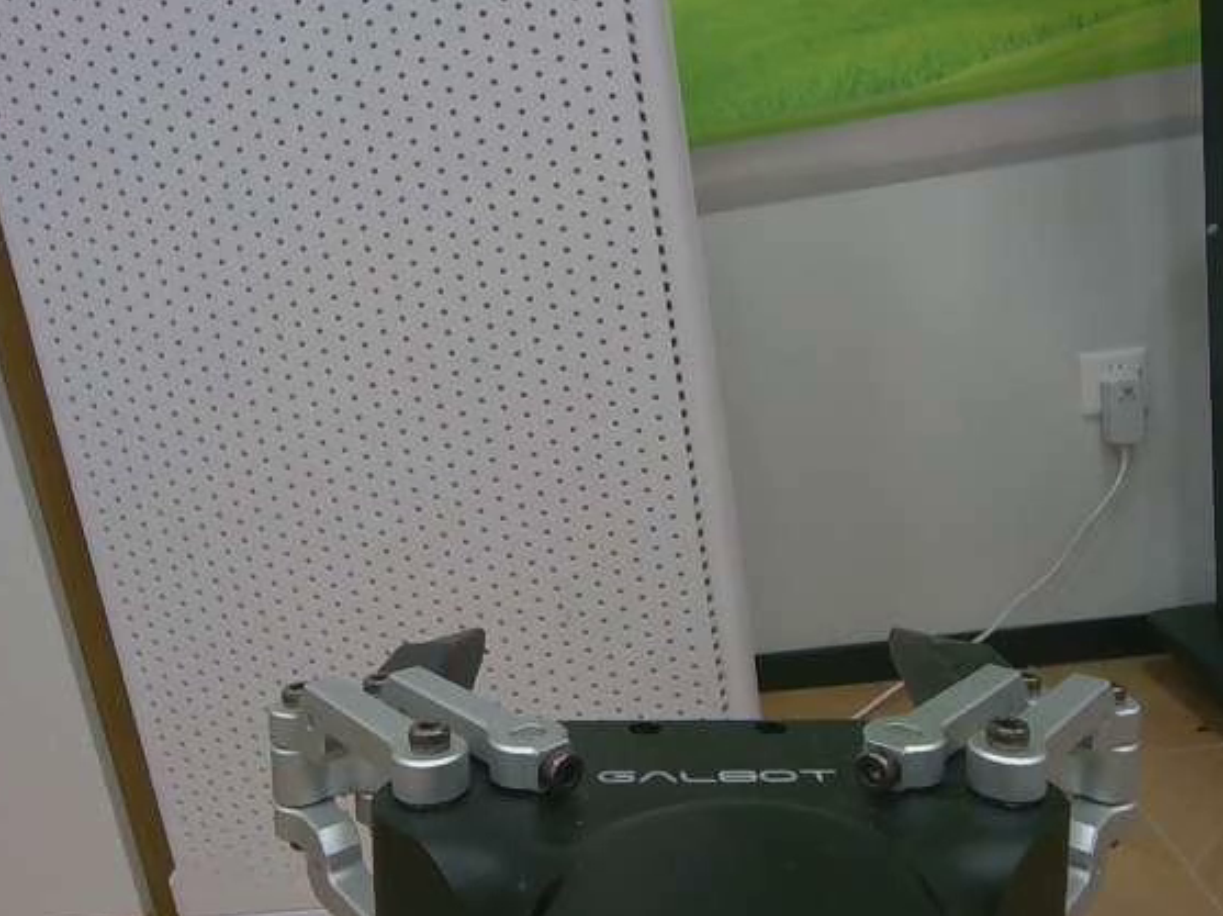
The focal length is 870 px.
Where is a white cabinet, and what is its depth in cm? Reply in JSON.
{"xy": [356, 350], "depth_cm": 68.2}
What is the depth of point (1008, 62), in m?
1.080
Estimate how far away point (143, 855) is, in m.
0.834
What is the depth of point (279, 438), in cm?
70.1
